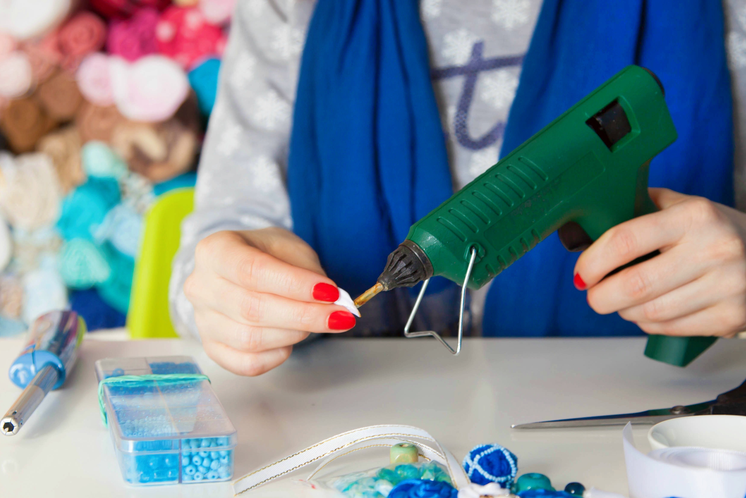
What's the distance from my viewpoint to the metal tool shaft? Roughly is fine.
Roughly 41cm.
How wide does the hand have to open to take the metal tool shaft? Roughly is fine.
1cm, roughly.
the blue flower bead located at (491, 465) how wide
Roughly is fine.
About 2cm.
